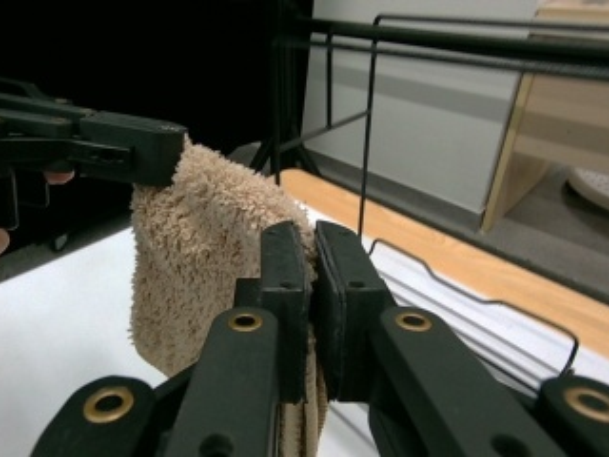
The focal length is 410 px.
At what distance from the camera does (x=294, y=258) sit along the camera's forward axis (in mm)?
90

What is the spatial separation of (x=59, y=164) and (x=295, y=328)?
12.6 cm

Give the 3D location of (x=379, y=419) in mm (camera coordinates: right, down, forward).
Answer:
(13, 34, 75)

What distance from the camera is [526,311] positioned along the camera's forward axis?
44.4cm

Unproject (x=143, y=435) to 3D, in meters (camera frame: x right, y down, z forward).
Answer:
(-0.020, 0.026, 0.050)

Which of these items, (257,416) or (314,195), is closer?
(257,416)

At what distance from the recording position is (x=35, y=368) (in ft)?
1.166

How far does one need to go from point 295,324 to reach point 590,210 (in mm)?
1914

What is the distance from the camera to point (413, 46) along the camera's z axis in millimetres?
1100

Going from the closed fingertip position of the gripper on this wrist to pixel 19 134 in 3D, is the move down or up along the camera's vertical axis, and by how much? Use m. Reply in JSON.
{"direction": "up", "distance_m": 0.043}

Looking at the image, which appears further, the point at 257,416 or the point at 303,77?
the point at 303,77

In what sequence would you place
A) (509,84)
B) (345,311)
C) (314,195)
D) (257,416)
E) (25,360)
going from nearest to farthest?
(257,416), (345,311), (25,360), (314,195), (509,84)

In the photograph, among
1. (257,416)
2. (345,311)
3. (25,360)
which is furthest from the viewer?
(25,360)

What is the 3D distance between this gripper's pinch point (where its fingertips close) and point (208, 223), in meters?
0.060

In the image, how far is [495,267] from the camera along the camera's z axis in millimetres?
501

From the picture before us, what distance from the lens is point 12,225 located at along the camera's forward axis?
16.2 cm

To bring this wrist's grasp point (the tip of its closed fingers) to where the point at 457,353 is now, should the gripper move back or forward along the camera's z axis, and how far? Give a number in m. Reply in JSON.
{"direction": "back", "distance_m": 0.049}

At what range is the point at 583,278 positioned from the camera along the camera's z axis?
1.343 meters

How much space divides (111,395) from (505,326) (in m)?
0.415

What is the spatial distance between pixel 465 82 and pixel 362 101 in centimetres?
41.5

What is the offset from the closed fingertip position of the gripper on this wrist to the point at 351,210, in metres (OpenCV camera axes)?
(0.066, -0.035, 0.490)

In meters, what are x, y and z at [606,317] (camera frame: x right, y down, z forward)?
(0.302, 0.089, 0.441)

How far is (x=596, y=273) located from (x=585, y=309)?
1.105 m

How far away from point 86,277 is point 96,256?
0.125 feet

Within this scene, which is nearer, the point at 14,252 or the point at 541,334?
the point at 541,334

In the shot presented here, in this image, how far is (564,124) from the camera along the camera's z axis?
1.261 m

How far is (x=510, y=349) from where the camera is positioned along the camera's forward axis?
382 mm
